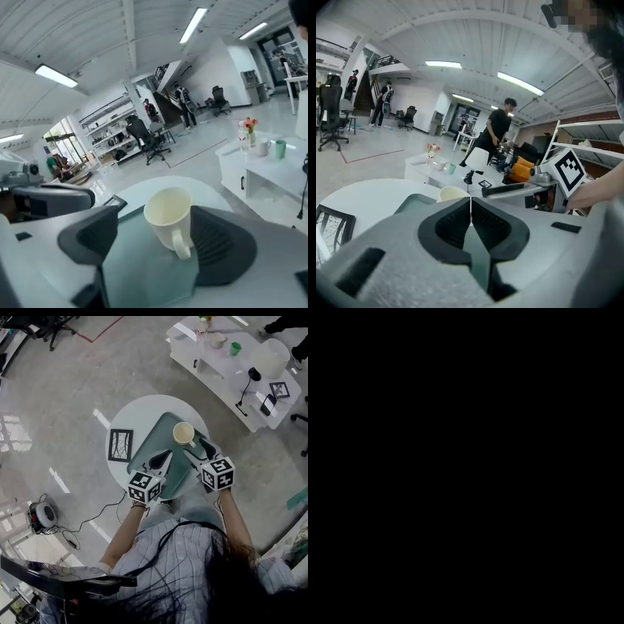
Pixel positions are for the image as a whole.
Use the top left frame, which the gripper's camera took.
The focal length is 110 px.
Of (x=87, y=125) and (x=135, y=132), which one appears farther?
(x=87, y=125)

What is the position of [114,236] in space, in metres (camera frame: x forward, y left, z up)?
(0.079, 0.035, -0.075)

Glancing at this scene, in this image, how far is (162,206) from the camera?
168 millimetres

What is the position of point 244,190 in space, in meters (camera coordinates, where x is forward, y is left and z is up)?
(0.630, -0.662, -0.267)

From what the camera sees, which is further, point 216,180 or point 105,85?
point 105,85

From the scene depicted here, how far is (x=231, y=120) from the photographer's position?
8.785 ft

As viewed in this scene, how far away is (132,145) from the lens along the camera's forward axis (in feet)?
13.649

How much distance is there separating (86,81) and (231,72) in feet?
16.278

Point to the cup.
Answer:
(169, 216)

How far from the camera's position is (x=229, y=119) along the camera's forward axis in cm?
281.4

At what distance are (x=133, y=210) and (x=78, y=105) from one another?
14.717ft

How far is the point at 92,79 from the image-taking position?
105.52 inches

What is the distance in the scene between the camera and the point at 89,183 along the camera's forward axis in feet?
10.339

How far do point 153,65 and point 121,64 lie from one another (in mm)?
1146

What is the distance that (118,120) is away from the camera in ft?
10.992

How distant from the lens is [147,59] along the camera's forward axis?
2926 millimetres

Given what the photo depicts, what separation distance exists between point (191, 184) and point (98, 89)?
13.815 ft

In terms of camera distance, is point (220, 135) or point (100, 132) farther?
point (100, 132)
